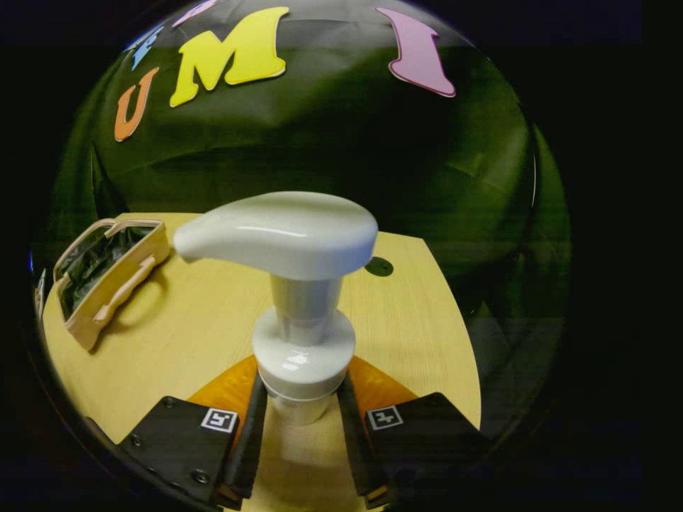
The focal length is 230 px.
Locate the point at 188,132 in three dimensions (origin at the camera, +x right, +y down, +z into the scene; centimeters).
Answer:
(-36.6, -38.2, 42.9)

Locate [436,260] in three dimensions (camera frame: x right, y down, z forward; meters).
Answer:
(0.290, 0.009, 0.670)

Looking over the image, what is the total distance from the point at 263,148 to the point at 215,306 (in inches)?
16.36

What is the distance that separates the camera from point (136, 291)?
281mm

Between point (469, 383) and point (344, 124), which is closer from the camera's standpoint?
point (469, 383)

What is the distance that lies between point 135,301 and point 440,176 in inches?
27.32

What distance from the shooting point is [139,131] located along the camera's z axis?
393mm

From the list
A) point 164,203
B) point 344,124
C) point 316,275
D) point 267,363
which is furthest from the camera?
point 164,203

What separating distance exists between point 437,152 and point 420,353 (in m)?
0.477

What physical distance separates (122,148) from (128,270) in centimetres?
58.6

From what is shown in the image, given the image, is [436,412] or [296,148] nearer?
[436,412]

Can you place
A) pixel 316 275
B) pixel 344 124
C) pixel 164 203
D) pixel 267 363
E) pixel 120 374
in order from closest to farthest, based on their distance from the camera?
1. pixel 316 275
2. pixel 267 363
3. pixel 120 374
4. pixel 344 124
5. pixel 164 203

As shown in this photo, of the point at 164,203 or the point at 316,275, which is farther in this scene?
the point at 164,203

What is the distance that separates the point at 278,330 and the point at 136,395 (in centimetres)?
25.7

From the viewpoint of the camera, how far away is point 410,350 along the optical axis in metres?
0.267

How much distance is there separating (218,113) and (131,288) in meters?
0.478

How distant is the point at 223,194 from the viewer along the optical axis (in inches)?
21.85

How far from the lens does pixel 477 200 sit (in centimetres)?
53.7

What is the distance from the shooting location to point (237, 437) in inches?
2.05

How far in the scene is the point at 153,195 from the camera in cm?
54.6

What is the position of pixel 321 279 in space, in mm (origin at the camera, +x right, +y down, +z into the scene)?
(-5, 7, 62)

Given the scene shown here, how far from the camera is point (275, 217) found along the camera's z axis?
0.197 ft

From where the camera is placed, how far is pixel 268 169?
20.16 inches
